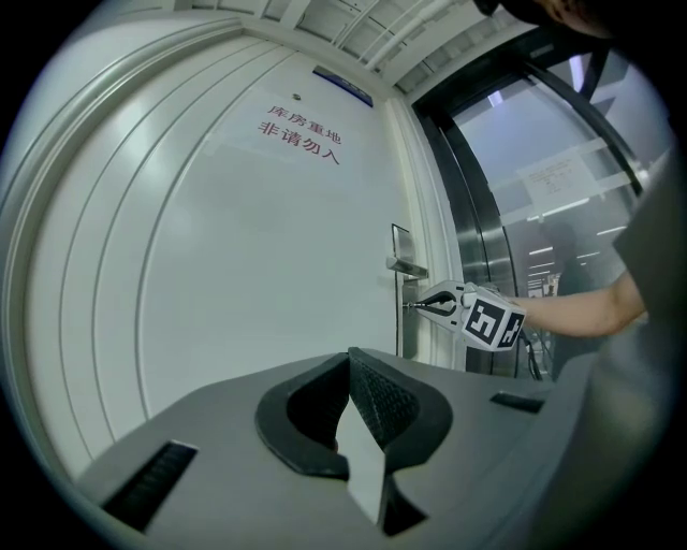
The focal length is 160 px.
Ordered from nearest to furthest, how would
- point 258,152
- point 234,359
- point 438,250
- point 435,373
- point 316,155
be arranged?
point 435,373
point 234,359
point 258,152
point 316,155
point 438,250

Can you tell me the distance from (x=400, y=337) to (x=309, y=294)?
22.2 cm

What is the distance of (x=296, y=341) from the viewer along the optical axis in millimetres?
213

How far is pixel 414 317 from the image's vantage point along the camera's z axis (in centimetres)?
35.9

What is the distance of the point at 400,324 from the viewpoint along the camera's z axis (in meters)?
0.33

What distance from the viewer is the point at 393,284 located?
0.34 m

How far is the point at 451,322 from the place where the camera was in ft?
0.84

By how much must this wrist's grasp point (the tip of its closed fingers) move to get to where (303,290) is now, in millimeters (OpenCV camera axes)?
(-70, -29, 122)

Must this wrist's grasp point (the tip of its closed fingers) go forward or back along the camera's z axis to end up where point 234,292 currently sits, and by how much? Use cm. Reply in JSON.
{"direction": "forward", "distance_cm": 7.0}

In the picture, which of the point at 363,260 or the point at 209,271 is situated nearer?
the point at 209,271

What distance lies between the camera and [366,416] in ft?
0.27

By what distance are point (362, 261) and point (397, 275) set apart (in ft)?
0.33

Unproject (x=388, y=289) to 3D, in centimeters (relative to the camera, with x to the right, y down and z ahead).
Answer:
(8.9, 3.2, 33.2)

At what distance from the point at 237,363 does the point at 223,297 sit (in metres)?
0.09

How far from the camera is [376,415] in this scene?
0.07 m

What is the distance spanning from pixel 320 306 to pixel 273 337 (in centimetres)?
8.2

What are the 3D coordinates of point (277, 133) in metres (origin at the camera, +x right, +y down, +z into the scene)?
(-0.134, -0.276, 0.244)

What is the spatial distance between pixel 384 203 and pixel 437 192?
254 millimetres

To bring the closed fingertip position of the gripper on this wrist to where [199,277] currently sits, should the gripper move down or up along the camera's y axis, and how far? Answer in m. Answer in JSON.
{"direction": "up", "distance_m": 0.049}

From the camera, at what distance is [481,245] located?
1.869 ft

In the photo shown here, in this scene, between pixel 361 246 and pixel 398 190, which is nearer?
pixel 361 246

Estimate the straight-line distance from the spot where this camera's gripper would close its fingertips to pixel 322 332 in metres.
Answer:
0.14

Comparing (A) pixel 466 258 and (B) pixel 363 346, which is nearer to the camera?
(B) pixel 363 346

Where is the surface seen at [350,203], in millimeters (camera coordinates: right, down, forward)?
(10, -146, 316)

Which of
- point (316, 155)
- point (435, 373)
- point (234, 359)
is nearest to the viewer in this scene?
point (435, 373)

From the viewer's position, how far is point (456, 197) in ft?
1.99

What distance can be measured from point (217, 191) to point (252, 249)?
10.3 centimetres
